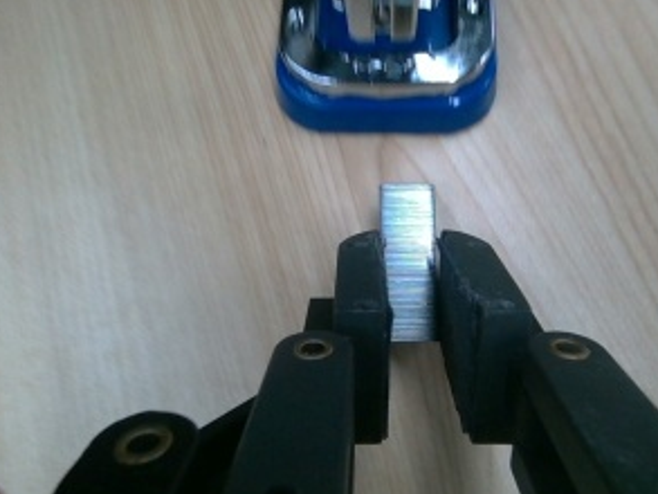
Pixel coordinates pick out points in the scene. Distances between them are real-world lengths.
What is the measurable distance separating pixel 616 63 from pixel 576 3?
0.89 inches

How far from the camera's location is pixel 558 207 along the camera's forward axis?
0.386 ft

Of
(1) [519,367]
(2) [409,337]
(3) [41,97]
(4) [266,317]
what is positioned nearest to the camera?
(1) [519,367]

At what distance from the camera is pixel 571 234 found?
115 millimetres

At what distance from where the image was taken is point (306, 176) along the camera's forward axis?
0.128 meters

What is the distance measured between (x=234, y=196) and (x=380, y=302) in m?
0.068

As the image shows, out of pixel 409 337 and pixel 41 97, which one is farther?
pixel 41 97

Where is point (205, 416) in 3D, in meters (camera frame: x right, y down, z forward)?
(-0.028, 0.039, 0.113)

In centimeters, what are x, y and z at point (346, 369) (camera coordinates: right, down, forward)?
(0.3, 1.6, 6.5)

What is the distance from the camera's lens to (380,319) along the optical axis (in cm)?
7.2

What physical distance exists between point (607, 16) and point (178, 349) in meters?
0.146

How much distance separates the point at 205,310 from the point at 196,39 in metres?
0.080

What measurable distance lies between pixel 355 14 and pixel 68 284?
9.5 centimetres

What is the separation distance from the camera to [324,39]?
0.121 meters

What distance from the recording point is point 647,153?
118mm

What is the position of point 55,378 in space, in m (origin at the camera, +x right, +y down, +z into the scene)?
(-0.064, 0.031, 0.121)

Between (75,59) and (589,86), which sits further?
(75,59)

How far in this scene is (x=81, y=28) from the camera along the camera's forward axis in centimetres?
15.1

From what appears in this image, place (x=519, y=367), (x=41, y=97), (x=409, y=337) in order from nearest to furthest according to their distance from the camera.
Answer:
(x=519, y=367), (x=409, y=337), (x=41, y=97)

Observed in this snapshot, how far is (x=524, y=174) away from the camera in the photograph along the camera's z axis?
0.121 metres

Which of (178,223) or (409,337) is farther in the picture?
(178,223)

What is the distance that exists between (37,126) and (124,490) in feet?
0.403

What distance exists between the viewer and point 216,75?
0.141 m
